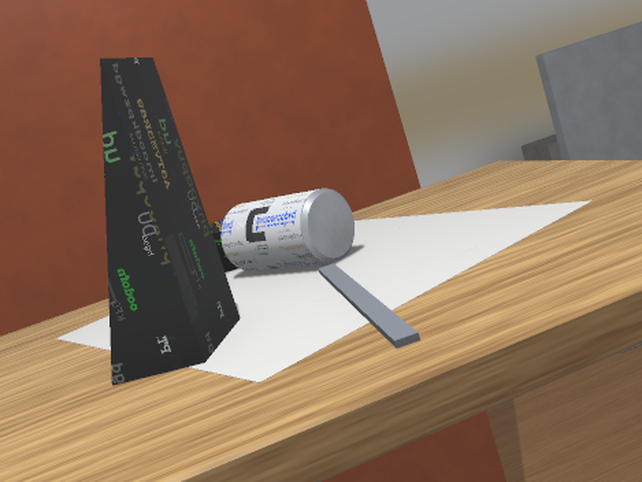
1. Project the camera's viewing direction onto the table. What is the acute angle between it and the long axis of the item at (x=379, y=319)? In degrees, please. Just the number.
7
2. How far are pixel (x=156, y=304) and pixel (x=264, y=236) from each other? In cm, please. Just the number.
21
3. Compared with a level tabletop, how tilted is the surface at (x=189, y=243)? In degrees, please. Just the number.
90
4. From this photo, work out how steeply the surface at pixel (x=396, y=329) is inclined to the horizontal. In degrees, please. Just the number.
1
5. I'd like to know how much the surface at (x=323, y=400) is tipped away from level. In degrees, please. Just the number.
0
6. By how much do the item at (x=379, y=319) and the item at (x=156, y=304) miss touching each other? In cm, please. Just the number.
8
